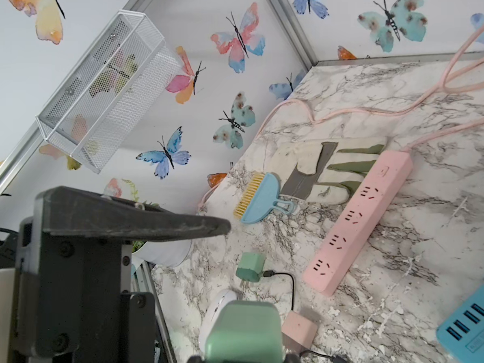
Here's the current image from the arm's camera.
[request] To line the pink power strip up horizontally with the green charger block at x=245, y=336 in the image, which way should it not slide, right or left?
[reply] Right
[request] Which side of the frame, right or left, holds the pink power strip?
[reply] Right
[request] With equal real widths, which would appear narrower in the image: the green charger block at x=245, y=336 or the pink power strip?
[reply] The pink power strip
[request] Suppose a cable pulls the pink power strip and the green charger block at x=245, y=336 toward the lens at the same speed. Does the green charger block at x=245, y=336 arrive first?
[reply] Yes
